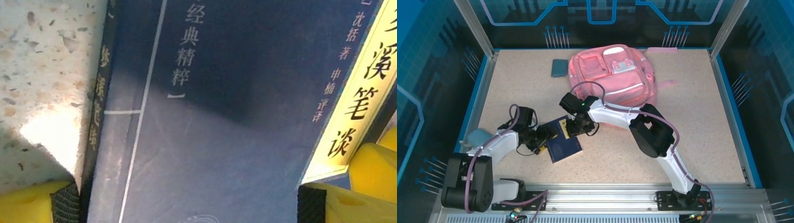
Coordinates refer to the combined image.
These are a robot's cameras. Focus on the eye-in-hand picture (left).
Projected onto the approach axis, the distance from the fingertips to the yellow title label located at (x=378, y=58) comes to 4.5cm.
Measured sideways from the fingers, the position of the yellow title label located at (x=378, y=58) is 6.9cm to the right.
